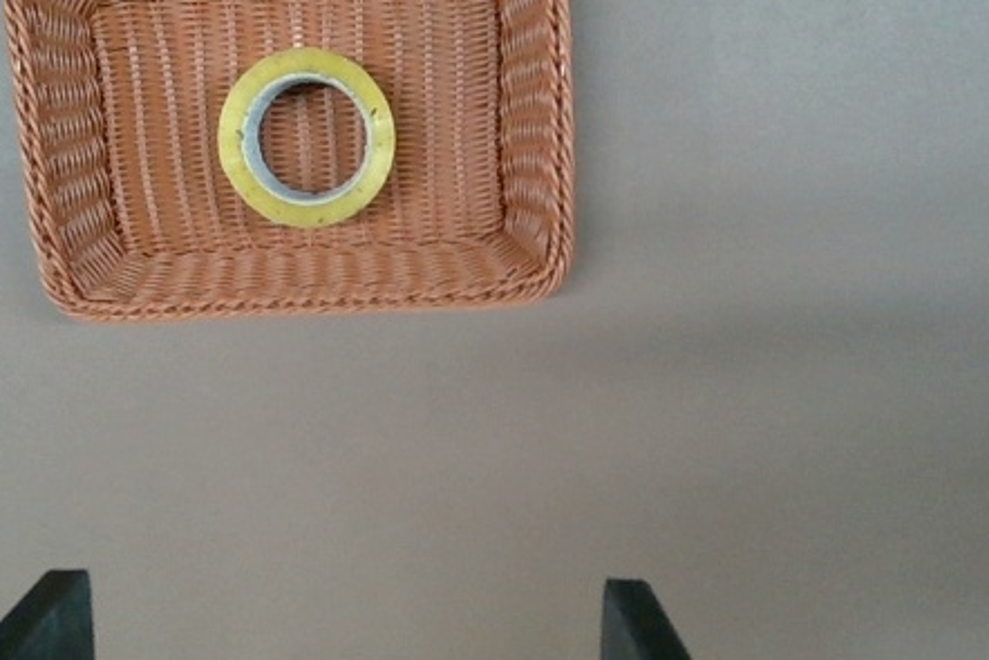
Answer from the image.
Q: The tape gets reached by a sideways scan starting at the image centre if the scan goes which way, left or right?
A: left
Q: If a list named the brown wicker basket at 139,19 as the compact one and the tape as the bulky one, would the list contain an error?
A: yes
Q: Which side of the frame, left or right, is free of the tape?
A: right
